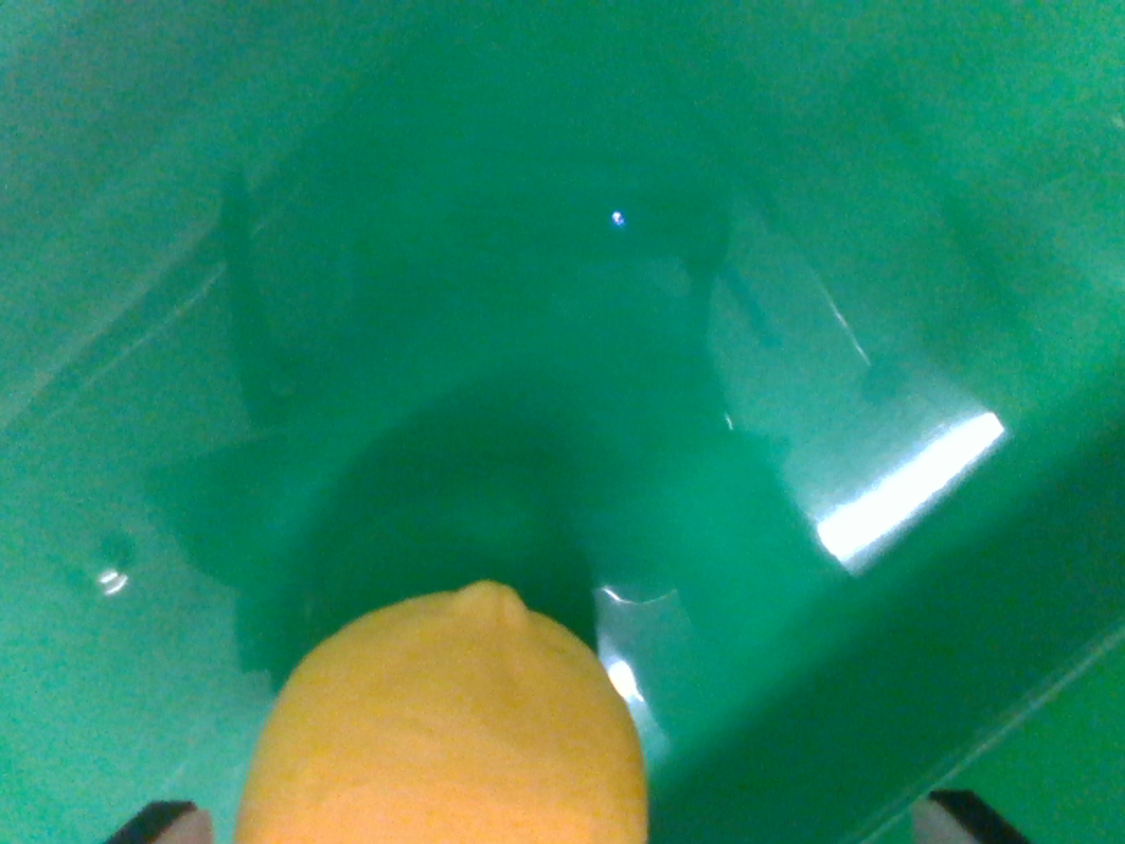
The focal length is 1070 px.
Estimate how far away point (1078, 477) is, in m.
0.174
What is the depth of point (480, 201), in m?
0.155
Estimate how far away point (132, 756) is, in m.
0.167
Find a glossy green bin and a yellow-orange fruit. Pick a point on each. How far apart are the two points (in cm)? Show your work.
Glossy green bin: at (528, 264), depth: about 15.8 cm
Yellow-orange fruit: at (443, 730), depth: about 12.2 cm
Difference in the image plane: about 5.9 cm
Depth difference = 15.8 - 12.2 = 3.6 cm
Straight-line distance = sqrt(difference in the image plane^2 + depth difference^2) = sqrt(5.9^2 + 3.6^2) = 6.9 cm
